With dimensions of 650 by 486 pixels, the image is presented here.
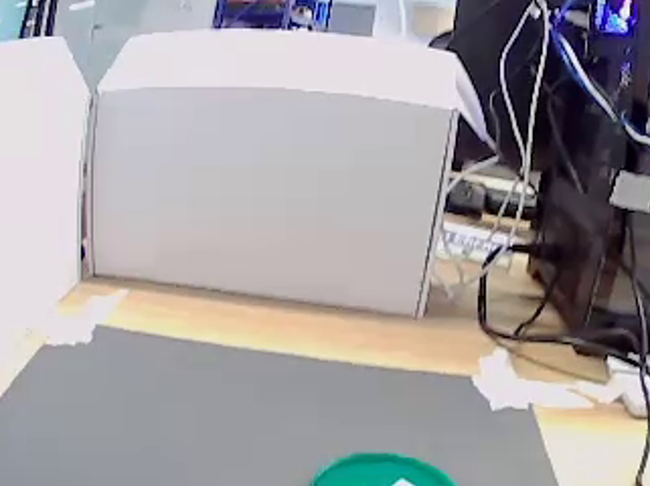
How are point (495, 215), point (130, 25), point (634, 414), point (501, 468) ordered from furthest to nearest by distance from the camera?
point (130, 25) → point (495, 215) → point (634, 414) → point (501, 468)

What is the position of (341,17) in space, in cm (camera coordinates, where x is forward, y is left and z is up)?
(470.0, -8.1, 206.3)

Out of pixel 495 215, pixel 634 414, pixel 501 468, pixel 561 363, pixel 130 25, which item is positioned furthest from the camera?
pixel 130 25

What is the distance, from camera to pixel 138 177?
0.504 meters

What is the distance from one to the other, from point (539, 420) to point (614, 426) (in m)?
0.064

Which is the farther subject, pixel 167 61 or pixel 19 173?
pixel 167 61

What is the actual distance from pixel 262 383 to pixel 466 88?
303 mm

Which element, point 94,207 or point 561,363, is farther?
point 94,207

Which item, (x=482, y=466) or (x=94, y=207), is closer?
(x=482, y=466)

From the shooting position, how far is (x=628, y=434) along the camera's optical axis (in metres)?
0.356

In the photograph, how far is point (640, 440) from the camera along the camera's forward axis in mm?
347

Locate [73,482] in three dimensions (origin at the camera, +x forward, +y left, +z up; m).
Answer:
(0.268, 0.152, -0.131)

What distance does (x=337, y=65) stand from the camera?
1.567 ft

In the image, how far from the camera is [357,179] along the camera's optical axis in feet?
1.579

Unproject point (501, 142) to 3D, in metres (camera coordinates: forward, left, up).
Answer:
(0.584, -0.184, 0.111)

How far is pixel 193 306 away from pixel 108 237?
12.4 cm

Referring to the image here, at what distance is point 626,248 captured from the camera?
0.441 m

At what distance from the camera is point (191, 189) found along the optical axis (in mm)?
503

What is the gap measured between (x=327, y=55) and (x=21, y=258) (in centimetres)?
32.2

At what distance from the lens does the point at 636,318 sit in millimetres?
459

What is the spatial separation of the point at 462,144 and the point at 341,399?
28.3 centimetres

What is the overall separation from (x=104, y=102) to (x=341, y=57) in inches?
8.99

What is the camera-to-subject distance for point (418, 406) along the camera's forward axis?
0.383 metres
